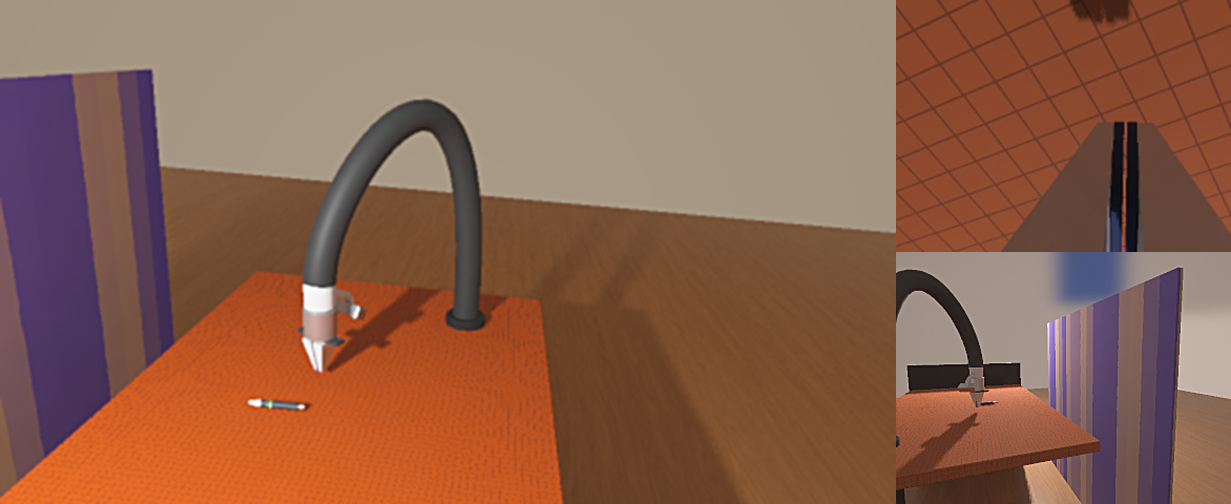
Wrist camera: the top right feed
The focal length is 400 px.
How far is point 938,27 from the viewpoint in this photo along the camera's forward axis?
0.111m

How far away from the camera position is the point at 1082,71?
0.112 meters

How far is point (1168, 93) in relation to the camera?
11.3 cm

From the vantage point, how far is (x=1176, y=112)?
116mm

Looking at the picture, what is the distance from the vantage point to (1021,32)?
0.108m
